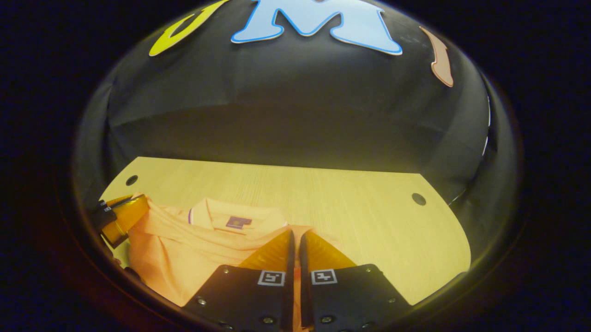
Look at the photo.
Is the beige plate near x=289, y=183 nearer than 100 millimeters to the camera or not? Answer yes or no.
I can't tell, because I don't see any beige plate.
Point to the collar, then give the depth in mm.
x=235, y=216, 219 millimeters
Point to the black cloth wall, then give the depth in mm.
x=295, y=119, 287 millimeters
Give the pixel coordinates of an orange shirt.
x=184, y=249
